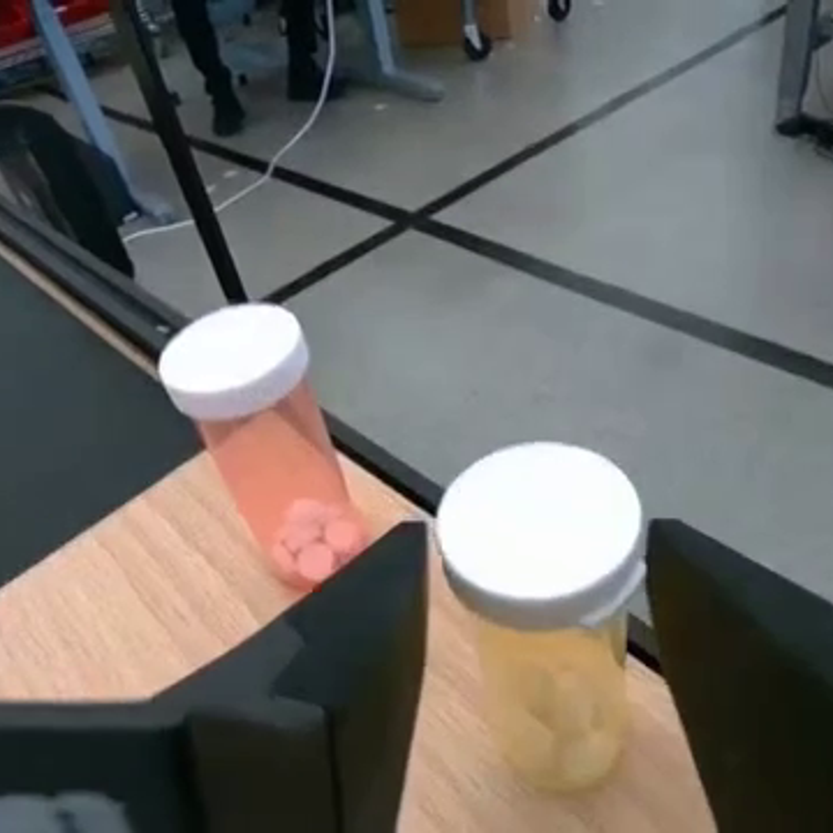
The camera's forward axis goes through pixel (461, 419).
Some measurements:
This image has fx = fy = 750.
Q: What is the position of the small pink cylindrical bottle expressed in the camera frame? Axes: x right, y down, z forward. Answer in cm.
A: (-4.2, -1.0, 13.5)
